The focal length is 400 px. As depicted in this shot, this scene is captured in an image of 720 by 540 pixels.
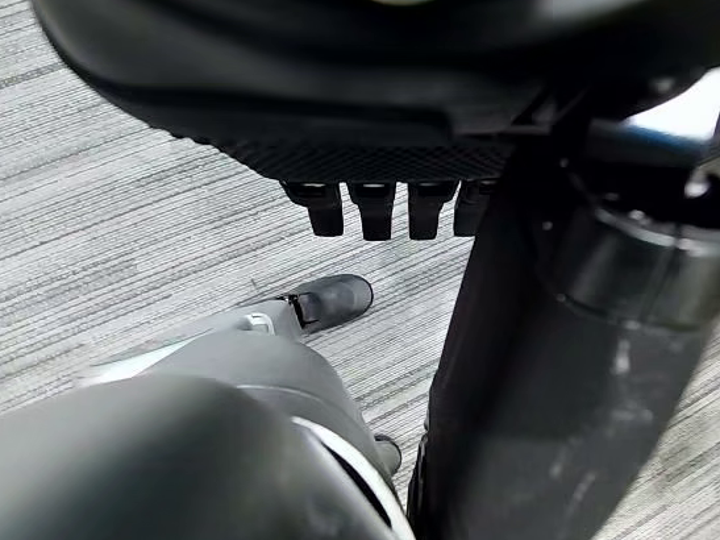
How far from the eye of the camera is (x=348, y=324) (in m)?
0.57

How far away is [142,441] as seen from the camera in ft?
0.24

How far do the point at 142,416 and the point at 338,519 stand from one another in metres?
0.04

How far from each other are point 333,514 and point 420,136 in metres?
0.07

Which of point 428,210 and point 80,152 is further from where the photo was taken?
point 80,152

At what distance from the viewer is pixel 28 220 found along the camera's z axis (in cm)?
54.6

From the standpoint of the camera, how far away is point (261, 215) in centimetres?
57.2

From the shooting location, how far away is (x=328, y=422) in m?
0.12

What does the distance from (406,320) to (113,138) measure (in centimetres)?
44.9

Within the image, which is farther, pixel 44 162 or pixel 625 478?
pixel 44 162

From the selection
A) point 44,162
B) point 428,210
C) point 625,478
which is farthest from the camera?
point 44,162

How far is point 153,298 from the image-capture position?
55.6 cm

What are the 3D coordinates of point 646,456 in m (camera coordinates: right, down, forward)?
(0.046, 0.030, 0.059)

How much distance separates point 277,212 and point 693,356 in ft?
1.82

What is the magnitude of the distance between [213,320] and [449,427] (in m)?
0.52

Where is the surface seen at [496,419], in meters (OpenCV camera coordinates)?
(0.021, 0.023, 0.060)

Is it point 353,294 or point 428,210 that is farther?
point 353,294

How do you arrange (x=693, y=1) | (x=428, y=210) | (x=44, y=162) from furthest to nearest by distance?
(x=44, y=162) → (x=428, y=210) → (x=693, y=1)

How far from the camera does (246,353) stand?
0.701 feet

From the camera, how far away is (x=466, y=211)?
0.427 feet

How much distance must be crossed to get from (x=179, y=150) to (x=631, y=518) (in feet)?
2.92

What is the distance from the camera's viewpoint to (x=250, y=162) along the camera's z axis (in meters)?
0.08

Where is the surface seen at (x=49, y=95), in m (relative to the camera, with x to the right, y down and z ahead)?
(-0.385, -0.217, 0.554)
